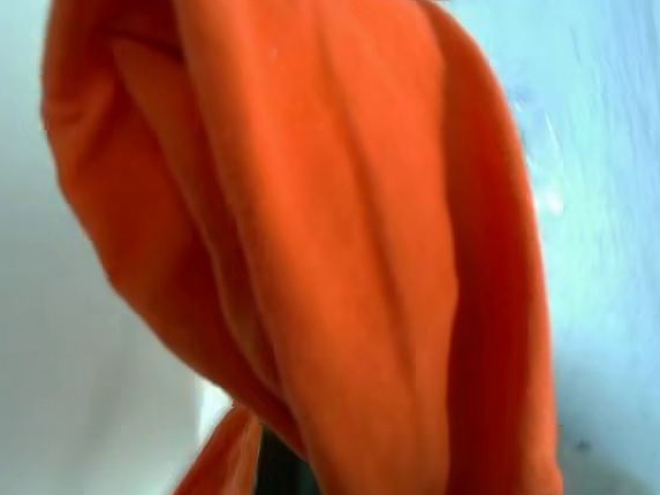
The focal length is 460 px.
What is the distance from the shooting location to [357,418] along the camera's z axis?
56 millimetres

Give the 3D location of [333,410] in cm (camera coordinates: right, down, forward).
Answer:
(0.0, 2.0, 5.5)

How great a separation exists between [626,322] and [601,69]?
0.32 metres

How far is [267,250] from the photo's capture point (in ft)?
0.20

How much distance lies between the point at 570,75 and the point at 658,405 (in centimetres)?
44.4

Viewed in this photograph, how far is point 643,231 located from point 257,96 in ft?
2.02

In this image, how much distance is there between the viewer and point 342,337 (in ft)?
0.19

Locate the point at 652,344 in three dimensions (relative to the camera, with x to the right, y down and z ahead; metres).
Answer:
(0.415, 0.125, 0.570)

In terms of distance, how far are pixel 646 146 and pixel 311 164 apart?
58.8 cm

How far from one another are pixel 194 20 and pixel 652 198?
610mm

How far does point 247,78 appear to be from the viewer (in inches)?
2.52

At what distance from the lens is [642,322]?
56.9 centimetres

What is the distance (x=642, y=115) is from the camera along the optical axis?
1.671 ft

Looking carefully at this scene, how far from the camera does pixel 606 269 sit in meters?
0.57

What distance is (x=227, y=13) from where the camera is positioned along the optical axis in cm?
6.5

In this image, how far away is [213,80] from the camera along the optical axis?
63 mm

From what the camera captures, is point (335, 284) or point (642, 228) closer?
point (335, 284)

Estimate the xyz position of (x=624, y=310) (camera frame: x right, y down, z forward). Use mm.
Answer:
(382, 81, 576)

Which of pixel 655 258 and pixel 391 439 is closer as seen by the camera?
pixel 391 439

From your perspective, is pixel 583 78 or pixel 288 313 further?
pixel 583 78
